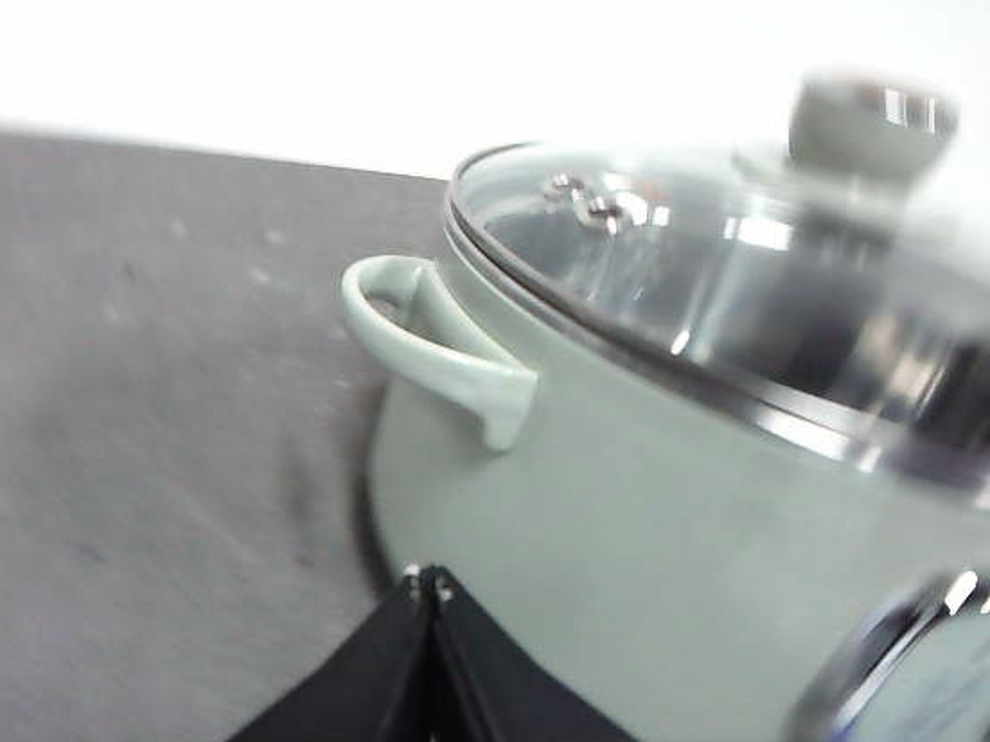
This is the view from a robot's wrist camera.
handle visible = True.
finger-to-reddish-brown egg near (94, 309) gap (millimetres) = Reddish-brown egg not found.
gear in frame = False.
